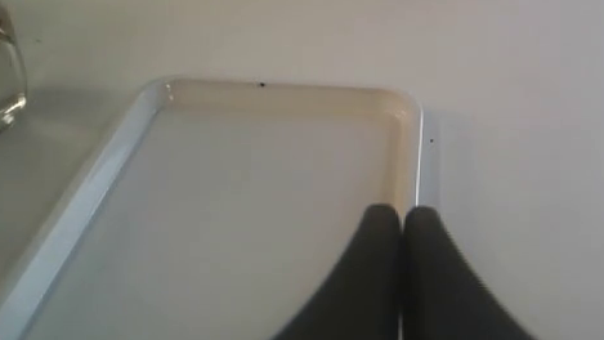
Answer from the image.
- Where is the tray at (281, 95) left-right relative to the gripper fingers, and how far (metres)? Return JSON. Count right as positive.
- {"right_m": -0.071}
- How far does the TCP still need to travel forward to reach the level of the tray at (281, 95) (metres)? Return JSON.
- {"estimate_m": 0.287}
